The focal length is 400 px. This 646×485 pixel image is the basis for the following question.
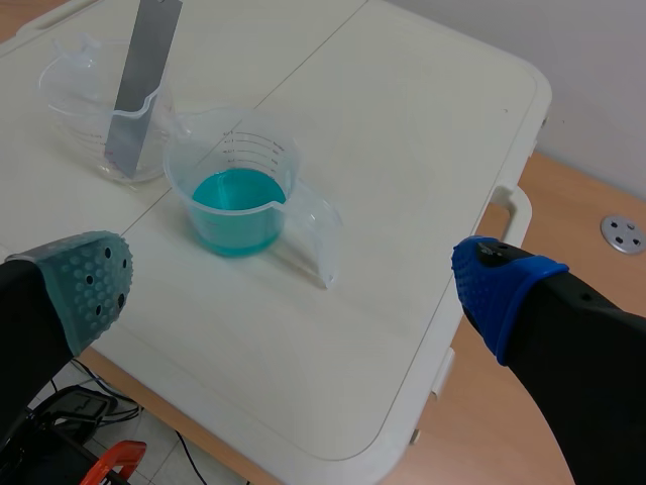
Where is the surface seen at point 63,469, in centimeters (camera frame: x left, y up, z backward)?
(28.3, -24.5, -41.6)

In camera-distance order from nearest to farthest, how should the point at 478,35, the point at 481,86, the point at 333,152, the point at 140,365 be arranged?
the point at 140,365 → the point at 333,152 → the point at 481,86 → the point at 478,35

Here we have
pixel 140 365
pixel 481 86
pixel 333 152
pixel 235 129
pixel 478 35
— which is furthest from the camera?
pixel 478 35

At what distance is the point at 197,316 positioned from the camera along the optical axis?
1.007 ft

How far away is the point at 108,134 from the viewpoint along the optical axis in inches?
12.19

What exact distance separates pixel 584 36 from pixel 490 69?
202 millimetres

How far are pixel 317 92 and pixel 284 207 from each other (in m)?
0.228

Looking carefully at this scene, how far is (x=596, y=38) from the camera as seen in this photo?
0.573 metres

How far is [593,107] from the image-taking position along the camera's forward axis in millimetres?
643

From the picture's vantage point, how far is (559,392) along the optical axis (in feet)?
0.252

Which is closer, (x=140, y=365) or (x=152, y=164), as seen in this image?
(x=140, y=365)

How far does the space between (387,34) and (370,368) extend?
0.429m

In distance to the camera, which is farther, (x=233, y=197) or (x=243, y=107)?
(x=243, y=107)

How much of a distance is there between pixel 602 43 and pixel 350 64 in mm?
393

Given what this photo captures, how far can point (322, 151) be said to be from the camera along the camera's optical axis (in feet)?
1.340

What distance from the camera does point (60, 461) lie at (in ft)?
1.375

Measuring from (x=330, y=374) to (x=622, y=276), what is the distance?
0.580 metres

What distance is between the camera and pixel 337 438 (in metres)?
0.277

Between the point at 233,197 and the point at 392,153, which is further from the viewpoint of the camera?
the point at 392,153

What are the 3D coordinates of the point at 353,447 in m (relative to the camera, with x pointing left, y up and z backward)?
(-0.018, -0.145, -0.275)

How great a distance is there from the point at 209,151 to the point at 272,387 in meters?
0.190

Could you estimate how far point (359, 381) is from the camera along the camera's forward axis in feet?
0.977

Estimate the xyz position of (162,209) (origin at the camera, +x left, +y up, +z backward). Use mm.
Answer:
(148, 27, -350)
